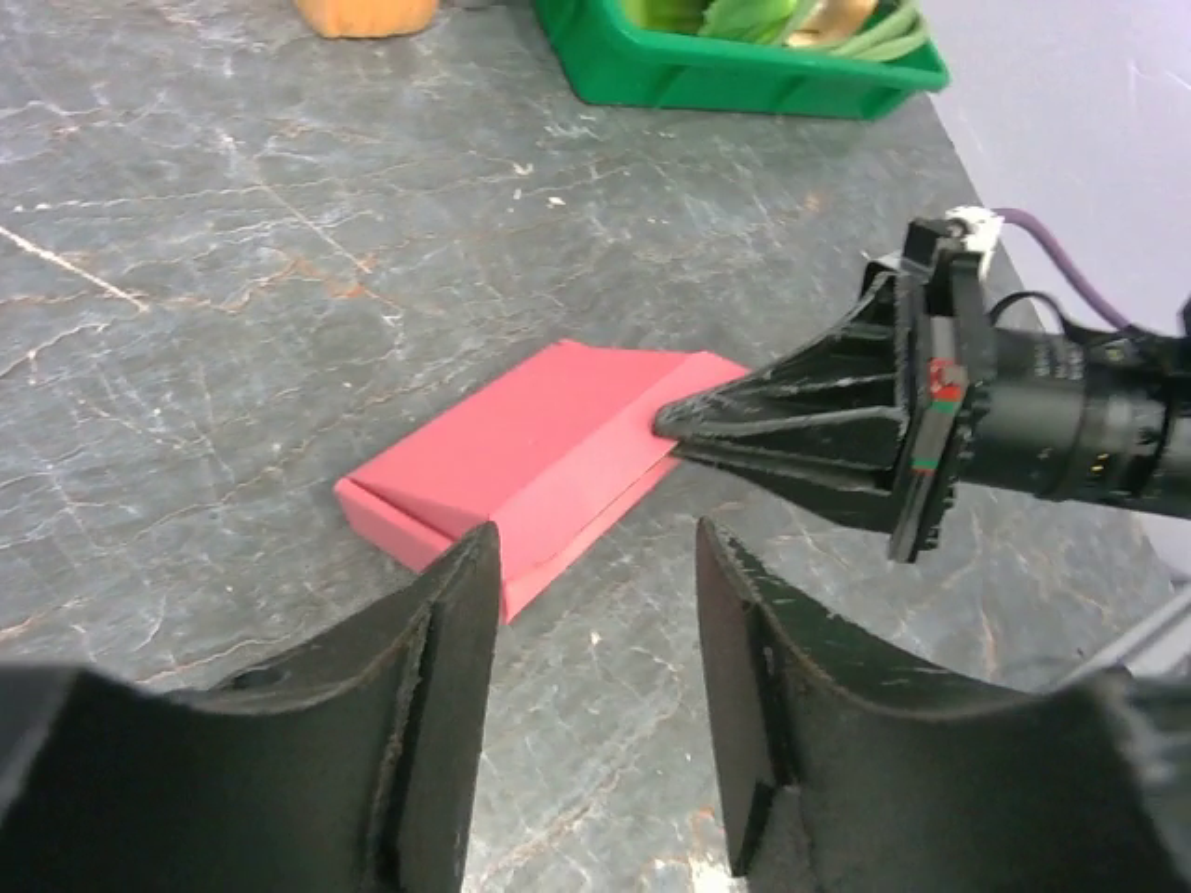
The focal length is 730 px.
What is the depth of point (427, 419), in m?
0.311
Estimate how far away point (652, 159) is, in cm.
45.5
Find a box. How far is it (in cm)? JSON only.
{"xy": [521, 456], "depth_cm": 24.0}
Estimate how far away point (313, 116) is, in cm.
33.7
